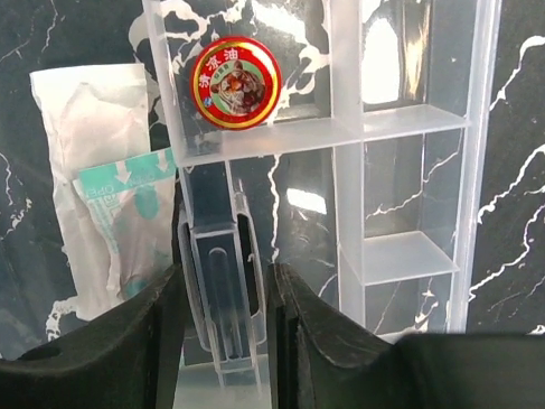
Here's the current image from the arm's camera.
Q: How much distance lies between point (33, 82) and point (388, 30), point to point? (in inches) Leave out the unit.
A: 4.1
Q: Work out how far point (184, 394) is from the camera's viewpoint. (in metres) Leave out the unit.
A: 0.158
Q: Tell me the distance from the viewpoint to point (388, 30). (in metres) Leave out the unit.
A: 0.135
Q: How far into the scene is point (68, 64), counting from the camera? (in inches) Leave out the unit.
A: 4.9
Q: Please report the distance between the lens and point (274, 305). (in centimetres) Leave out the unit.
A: 13.0
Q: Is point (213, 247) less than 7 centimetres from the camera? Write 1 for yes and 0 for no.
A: 0
